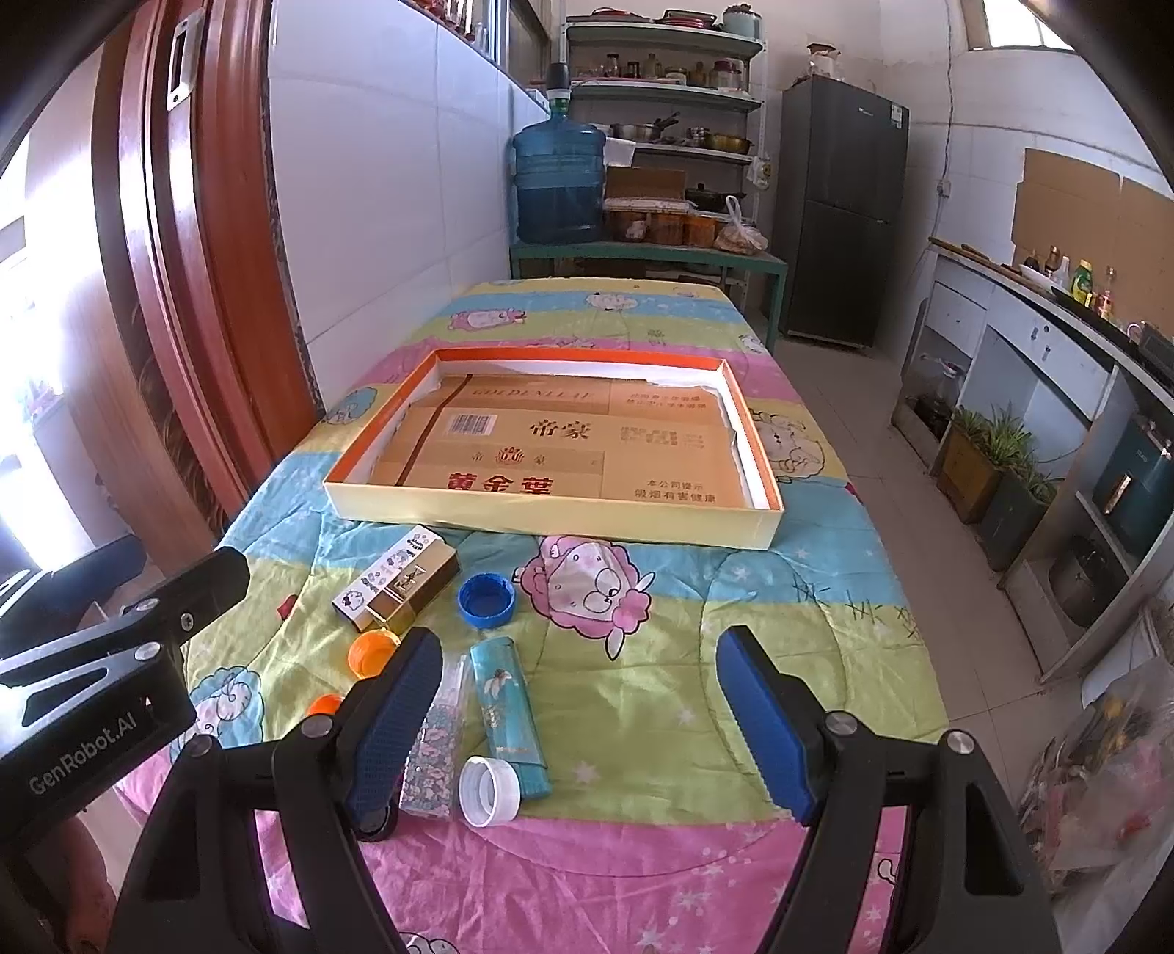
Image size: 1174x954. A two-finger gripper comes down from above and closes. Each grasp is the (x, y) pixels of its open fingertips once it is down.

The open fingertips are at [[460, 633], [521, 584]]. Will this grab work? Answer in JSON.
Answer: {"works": true}

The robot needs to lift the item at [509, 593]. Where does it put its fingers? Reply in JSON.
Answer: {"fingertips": [[442, 616], [534, 594]]}

